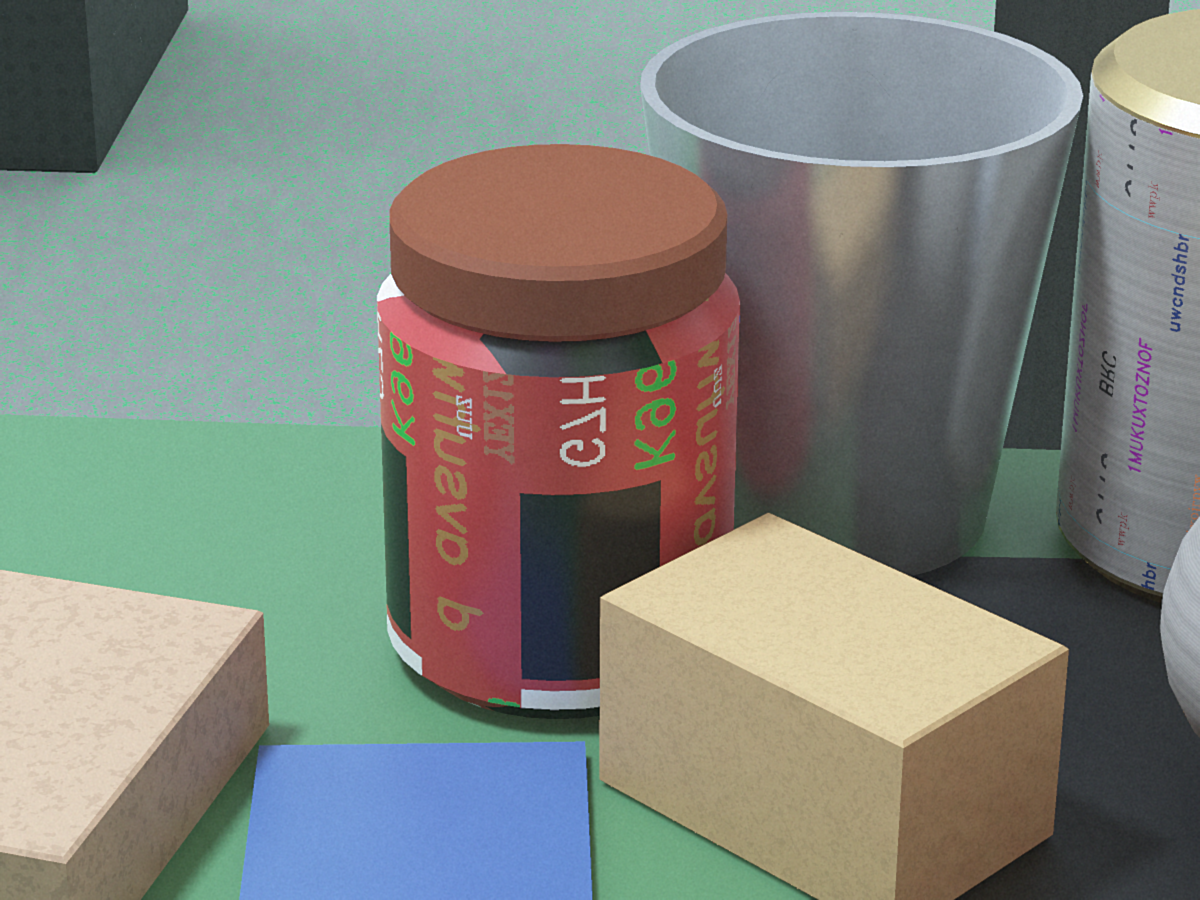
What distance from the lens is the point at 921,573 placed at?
25.84 inches

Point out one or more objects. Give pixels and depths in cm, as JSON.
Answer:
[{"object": "box", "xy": [830, 716], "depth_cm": 53.1}]

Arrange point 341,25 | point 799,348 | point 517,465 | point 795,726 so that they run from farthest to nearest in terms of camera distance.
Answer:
point 341,25, point 799,348, point 517,465, point 795,726

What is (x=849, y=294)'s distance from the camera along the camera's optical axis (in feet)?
2.008

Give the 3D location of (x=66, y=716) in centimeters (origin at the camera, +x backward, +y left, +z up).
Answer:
(-55.5, 9.6, -4.8)

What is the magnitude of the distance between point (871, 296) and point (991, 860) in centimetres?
12.0

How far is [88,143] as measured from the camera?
288.0 cm

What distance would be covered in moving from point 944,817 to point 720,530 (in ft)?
0.289

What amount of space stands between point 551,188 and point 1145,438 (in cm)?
13.4

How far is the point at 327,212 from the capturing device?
2.816 m

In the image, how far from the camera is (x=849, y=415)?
629 mm

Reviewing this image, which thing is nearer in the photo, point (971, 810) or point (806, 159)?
point (971, 810)

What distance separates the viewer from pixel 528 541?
0.580m

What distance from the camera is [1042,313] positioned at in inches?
81.80

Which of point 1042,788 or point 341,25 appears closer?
point 1042,788

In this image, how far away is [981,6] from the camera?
10.937 ft

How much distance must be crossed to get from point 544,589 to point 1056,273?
151.9 cm

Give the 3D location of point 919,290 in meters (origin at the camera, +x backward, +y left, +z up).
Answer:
(-0.613, -0.063, 0.032)
